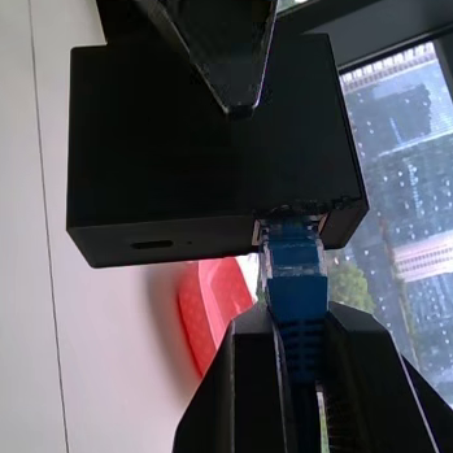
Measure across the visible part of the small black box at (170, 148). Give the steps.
Real span ≈ 5.6 cm
Edges: (69, 157), (350, 134)
Apparent span = √((350 − 69)² + (157 − 134)²) = 282 px
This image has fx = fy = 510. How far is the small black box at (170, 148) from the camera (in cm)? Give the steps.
Depth = focal length × real span ÷ apparent span = 510 × 5.6 ÷ 282 = 10.1 cm
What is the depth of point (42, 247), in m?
0.33
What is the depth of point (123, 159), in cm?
9.9
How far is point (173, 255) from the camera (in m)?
0.11
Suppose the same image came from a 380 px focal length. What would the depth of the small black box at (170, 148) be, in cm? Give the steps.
Depth = focal length × real span ÷ apparent span = 380 × 5.6 ÷ 282 = 7.5 cm
